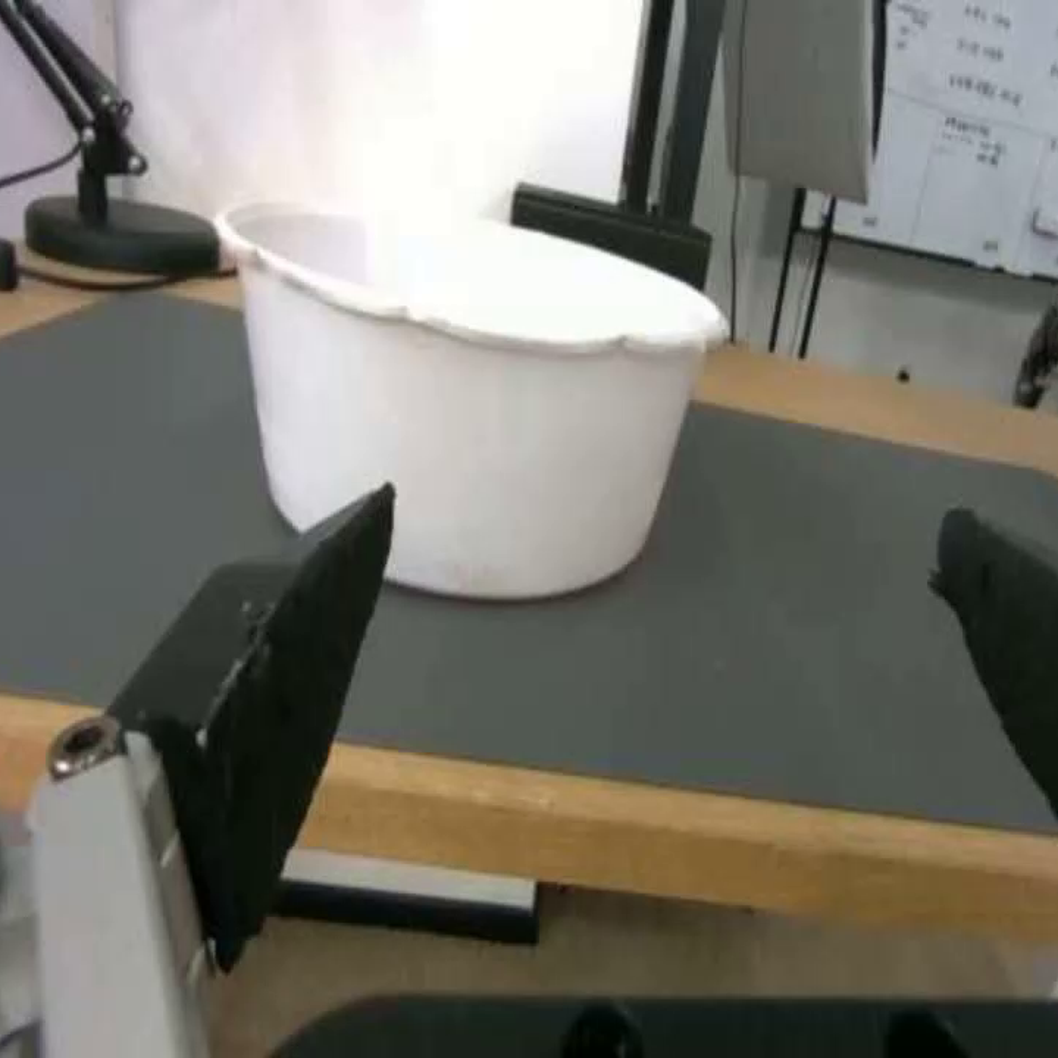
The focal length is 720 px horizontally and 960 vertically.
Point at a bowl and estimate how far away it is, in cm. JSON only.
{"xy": [470, 410], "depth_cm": 26.9}
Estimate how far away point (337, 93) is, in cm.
75.2
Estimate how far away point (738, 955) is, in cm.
128.0
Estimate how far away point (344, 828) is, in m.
0.24
